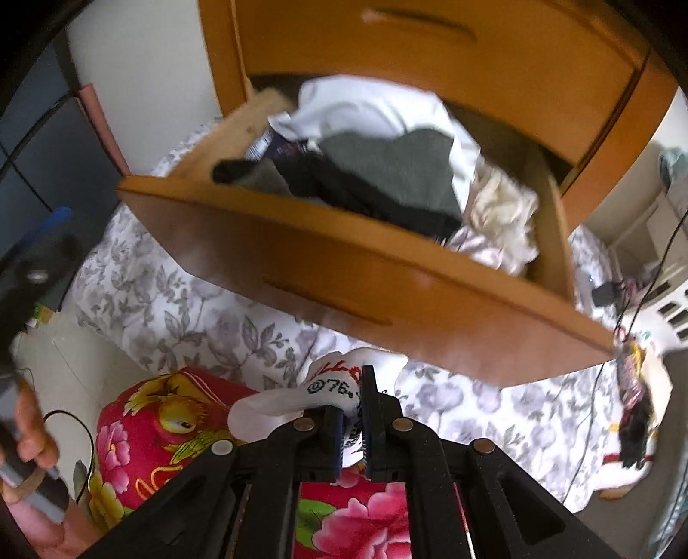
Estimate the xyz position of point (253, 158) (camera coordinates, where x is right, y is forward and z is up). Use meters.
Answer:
(-0.113, 0.264, 0.171)

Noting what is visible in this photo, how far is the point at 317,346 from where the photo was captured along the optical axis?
0.36 metres

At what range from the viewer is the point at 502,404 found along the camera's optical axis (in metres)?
0.34

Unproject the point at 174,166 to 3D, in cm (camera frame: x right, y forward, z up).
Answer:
(-16.3, 18.3, 12.8)

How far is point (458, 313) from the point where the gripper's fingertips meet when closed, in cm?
6.6

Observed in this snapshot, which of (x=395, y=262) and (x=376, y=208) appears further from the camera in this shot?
(x=376, y=208)

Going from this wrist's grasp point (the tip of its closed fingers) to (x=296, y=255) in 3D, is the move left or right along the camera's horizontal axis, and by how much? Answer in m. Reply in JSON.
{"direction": "left", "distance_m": 0.030}

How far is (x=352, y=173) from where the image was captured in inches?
5.87

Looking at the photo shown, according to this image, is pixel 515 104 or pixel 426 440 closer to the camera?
pixel 426 440

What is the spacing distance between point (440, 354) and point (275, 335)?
0.816ft

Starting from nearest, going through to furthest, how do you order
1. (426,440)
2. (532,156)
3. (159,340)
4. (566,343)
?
(426,440) < (566,343) < (532,156) < (159,340)

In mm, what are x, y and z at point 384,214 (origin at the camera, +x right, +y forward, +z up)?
(21, 145, 51)

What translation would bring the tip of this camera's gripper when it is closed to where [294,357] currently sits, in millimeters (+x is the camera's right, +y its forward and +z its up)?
(-77, 232, -40)

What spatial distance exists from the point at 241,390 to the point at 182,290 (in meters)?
0.23

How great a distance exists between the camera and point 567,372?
142 mm

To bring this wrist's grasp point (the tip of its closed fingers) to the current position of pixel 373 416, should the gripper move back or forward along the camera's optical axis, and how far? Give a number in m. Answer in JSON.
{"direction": "back", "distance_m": 0.052}

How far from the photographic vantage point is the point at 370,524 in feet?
0.51

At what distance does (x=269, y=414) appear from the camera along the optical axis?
0.369 ft

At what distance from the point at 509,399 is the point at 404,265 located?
36.3cm

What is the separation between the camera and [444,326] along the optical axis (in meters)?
0.15

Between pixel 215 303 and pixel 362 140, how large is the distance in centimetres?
33.6

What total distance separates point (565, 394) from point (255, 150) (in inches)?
24.58

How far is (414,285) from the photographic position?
0.415 feet

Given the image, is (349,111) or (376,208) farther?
(349,111)

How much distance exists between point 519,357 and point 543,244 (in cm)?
13.0

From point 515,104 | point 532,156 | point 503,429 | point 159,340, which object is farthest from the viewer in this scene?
point 159,340

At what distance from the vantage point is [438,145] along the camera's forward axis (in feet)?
0.56
